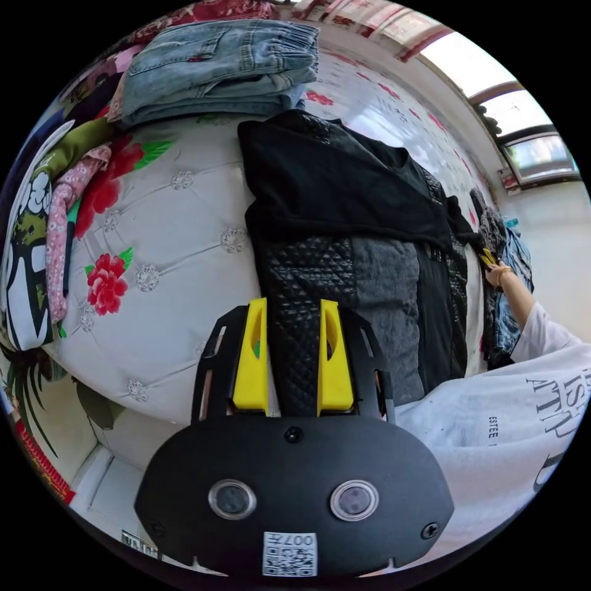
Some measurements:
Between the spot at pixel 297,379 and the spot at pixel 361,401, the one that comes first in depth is the spot at pixel 361,401.
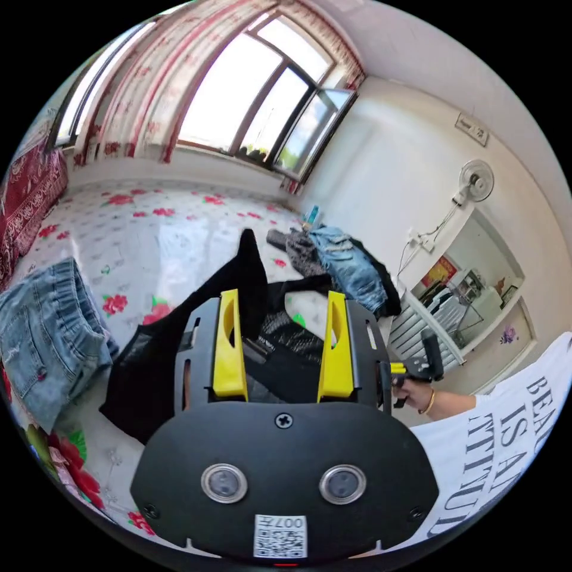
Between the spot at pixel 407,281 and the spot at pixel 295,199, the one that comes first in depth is the spot at pixel 407,281.
